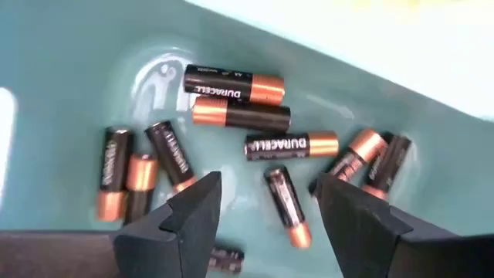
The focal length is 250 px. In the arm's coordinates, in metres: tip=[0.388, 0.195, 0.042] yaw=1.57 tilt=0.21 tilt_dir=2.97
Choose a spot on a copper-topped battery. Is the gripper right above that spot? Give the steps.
Copper-topped battery: pixel (312, 144)
Where the gripper would land: (267, 173)
Error right in the image ≈ 0.022 m
Error up in the image ≈ 0.016 m
Image right, in the arm's axes = (cos(yaw), sin(yaw)) = (cos(1.57), sin(1.57)) = (0.001, 1.000)
Image up, in the arm's axes = (-sin(yaw), cos(yaw)) = (-1.000, 0.001)
Move = error right · image right + error up · image up = 0.022 · (0.001, 1.000) + 0.016 · (-1.000, 0.001) = (-0.016, 0.022) m
New position = tip + move = (0.388, 0.195) + (-0.016, 0.022) = (0.372, 0.217) m
Distance to move = √((-0.016)² + 0.022²) = 0.027 m
Lined up (within 0.02 m)? 0.027 ≥ 0.02, so no
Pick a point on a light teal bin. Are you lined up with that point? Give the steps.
Light teal bin: pixel (96, 55)
Where the gripper would land: (267, 173)
Error right in the image ≈ -0.073 m
Error up in the image ≈ 0.056 m
Image right, in the arm's axes = (cos(yaw), sin(yaw)) = (cos(1.57), sin(1.57)) = (0.001, 1.000)
Image up, in the arm's axes = (-sin(yaw), cos(yaw)) = (-1.000, 0.001)
Move = error right · image right + error up · image up = -0.073 · (0.001, 1.000) + 0.056 · (-1.000, 0.001) = (-0.056, -0.073) m
New position = tip + move = (0.388, 0.195) + (-0.056, -0.073) = (0.332, 0.122) m
Distance to move = √((-0.056)² + (-0.073)²) = 0.092 m
Lined up (within 0.02 m)? 0.092 ≥ 0.02, so no
